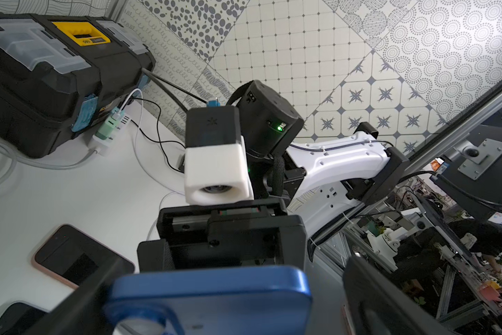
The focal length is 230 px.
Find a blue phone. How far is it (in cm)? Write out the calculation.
Pixel: (233, 308)
Edges: (103, 308), (310, 308)
Span in pixels = 310 - 103 = 207 px
Actual span ≈ 6.7 cm
Distance = focal length * actual span / span in pixels = 230 * 6.7 / 207 = 7.4 cm
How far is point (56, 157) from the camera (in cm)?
49.6
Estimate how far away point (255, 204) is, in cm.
18.3
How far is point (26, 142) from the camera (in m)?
0.442
